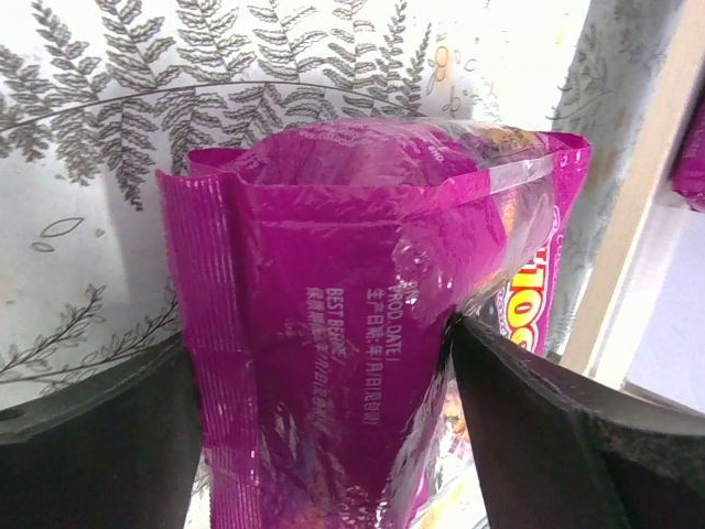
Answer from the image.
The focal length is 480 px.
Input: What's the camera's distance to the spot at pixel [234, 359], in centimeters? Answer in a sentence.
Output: The depth is 11.5 centimetres.
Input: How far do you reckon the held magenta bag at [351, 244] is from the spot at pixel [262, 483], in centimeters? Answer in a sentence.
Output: The distance is about 7.5 centimetres.
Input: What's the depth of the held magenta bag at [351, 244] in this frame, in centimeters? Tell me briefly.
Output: 9.8 centimetres, roughly.
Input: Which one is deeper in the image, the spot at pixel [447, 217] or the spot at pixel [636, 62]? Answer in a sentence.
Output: I'd go with the spot at pixel [636, 62].
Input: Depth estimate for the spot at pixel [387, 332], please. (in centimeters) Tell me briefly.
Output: 10.9 centimetres or so.
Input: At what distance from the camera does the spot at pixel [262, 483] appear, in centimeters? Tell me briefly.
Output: Around 12.9 centimetres.
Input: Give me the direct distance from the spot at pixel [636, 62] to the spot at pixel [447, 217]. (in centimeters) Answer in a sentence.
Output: They're about 36.8 centimetres apart.
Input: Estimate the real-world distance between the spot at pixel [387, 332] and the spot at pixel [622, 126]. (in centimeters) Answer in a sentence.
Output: That's roughly 39.5 centimetres.
